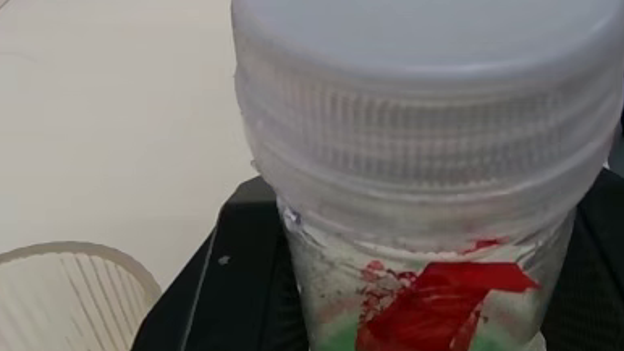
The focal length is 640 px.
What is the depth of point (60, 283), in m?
0.172
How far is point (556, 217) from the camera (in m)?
0.061
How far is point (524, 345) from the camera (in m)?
0.076
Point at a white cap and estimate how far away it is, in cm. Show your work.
Pixel: (480, 131)
Edges: (238, 70), (623, 70)
Size in the image = 623 - 238 = 385 px
True size: about 3.4 cm
Distance from the camera = focal length * true size / size in the image = 640 * 3.4 / 385 = 5.7 cm
